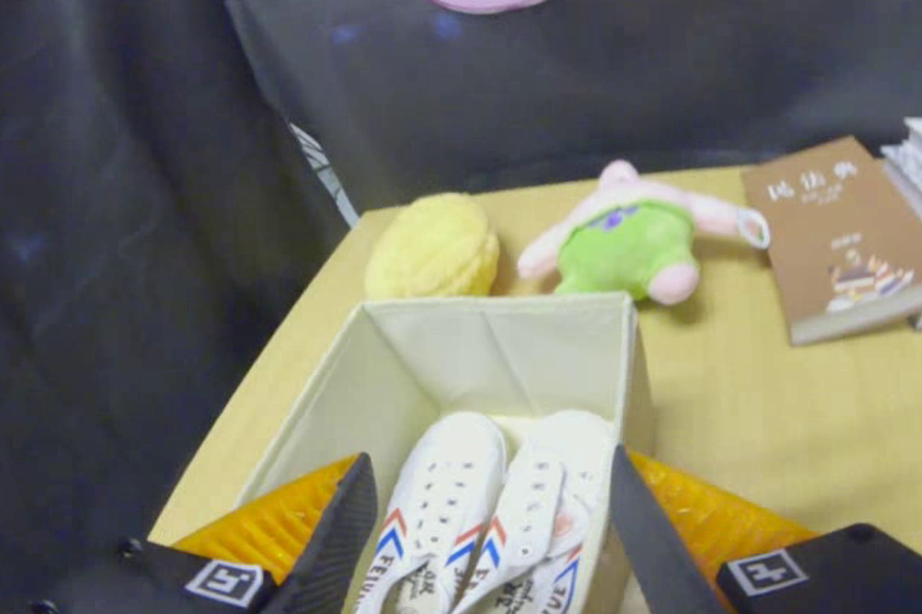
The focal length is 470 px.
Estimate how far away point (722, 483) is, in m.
0.300
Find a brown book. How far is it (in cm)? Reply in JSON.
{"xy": [860, 263], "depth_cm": 33.5}
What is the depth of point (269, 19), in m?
0.633
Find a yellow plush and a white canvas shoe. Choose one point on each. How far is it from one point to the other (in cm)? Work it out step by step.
Yellow plush: pixel (437, 242), depth ≈ 50.5 cm
White canvas shoe: pixel (450, 476), depth ≈ 29.9 cm
Gap across the image ≈ 20.6 cm
Depth gap = 50.5 − 29.9 = 20.6 cm
Straight-line distance = √(gap across the image² + depth gap²) = √(20.6² + 20.6²) = 29.1 cm
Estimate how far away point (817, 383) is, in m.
0.328
